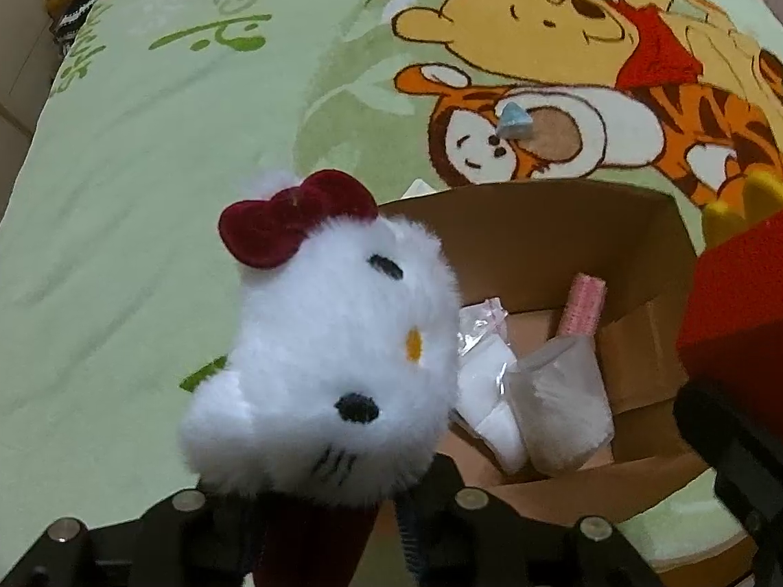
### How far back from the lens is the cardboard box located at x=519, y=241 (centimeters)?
About 24.4 cm.

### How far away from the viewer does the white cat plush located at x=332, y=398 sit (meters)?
About 0.074 m.

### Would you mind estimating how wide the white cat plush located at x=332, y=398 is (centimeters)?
About 4.5 cm.

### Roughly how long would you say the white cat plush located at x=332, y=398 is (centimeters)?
About 6.6 cm.

